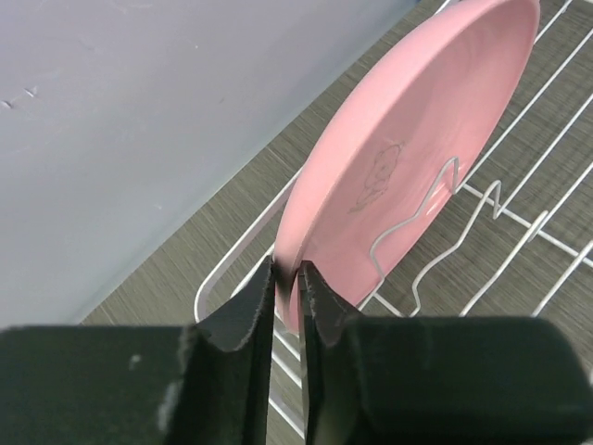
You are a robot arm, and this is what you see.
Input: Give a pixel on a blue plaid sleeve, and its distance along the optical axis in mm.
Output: no blue plaid sleeve in this image
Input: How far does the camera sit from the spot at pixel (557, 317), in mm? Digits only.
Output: 255
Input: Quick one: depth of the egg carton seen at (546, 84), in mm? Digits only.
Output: no egg carton in this image
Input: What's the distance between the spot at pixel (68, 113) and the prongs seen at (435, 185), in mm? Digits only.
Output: 242
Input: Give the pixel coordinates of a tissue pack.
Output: not visible
